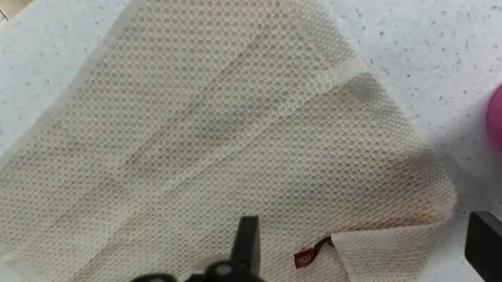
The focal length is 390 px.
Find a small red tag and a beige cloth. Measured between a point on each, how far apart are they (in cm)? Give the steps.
Small red tag: at (306, 258), depth ≈ 30.6 cm
Beige cloth: at (187, 138), depth ≈ 28.0 cm
Offset across the image ≈ 12.7 cm
Depth offset = 30.6 − 28.0 = 2.6 cm
Straight-line distance = √(offset across the image² + depth offset²) = √(12.7² + 2.6²) = 13.0 cm
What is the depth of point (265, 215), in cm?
30.2
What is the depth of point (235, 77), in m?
0.259
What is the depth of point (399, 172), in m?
0.276
